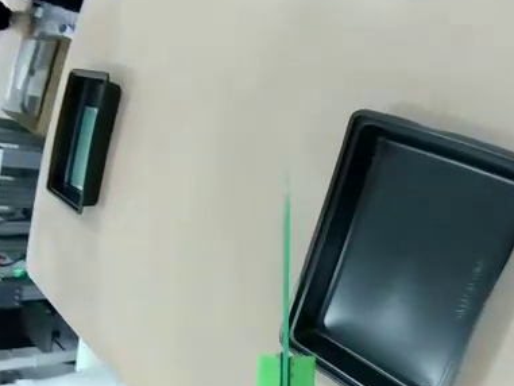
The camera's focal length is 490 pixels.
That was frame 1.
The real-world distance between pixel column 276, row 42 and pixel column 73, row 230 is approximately 426 mm.
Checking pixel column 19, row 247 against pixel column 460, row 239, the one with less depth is pixel column 460, row 239.
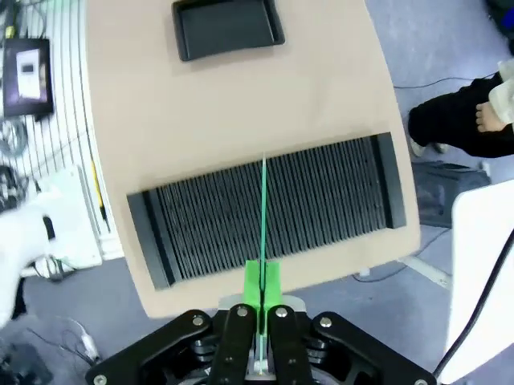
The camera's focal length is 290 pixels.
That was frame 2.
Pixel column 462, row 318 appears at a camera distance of 598 mm.
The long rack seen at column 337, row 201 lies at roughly 509 mm from the camera.
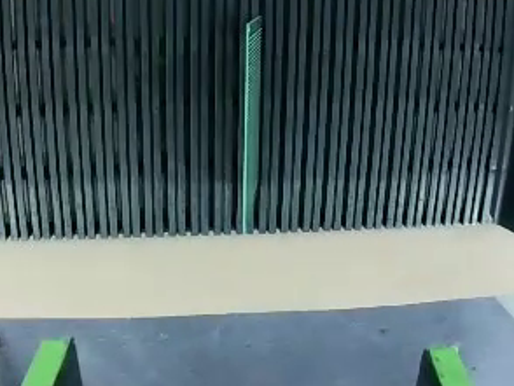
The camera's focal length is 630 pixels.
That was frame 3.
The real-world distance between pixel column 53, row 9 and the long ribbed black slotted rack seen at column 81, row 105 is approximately 65 mm.
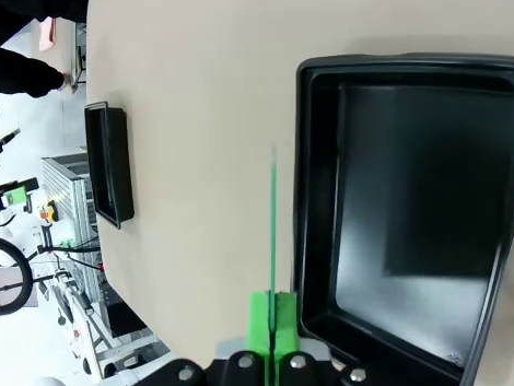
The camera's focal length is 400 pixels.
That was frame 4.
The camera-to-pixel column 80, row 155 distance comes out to 2402 mm.
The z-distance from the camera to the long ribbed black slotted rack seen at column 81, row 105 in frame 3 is 388 mm.
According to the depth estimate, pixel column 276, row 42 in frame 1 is 444 mm from the camera.
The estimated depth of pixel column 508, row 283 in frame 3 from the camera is 518 mm.
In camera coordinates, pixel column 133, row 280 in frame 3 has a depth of 460 mm.
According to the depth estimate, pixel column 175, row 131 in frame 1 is 531 mm from the camera.
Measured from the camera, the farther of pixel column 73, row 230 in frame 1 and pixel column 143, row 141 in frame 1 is pixel column 73, row 230 in frame 1.
